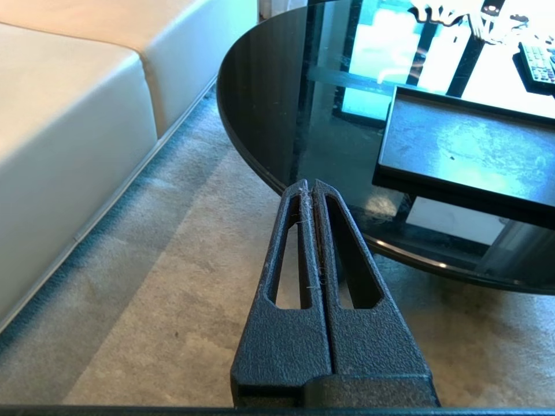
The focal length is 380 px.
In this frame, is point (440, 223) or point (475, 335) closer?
point (440, 223)

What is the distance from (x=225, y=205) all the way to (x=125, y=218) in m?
0.289

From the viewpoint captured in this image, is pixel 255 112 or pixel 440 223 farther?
pixel 255 112

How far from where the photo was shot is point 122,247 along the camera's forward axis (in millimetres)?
1006

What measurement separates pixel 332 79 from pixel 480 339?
0.669 m

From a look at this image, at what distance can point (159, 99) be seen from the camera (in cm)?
103.5

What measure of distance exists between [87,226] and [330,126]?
593 millimetres

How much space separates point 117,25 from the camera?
0.962 m

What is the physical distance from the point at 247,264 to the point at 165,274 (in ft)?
0.685

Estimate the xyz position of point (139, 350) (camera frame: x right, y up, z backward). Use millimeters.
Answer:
(-300, -308, -806)

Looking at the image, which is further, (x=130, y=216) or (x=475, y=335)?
(x=130, y=216)

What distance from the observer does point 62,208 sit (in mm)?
756

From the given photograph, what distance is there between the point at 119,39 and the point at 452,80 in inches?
30.57

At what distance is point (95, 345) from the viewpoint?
0.812 m

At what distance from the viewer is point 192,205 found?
1126mm

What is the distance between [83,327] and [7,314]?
18.1 cm

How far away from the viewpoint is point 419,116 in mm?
669

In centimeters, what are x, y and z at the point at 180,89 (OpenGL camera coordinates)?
(-29.1, 35.6, -113.7)

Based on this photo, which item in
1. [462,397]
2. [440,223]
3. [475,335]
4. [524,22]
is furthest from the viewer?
[524,22]

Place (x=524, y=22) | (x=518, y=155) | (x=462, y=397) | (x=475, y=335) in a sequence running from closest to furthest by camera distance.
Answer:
1. (x=518, y=155)
2. (x=462, y=397)
3. (x=475, y=335)
4. (x=524, y=22)

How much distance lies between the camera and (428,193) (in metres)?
0.544

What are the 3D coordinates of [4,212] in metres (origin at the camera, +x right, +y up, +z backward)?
(-0.447, -0.007, -0.612)

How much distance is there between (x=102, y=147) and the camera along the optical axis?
83.5 centimetres
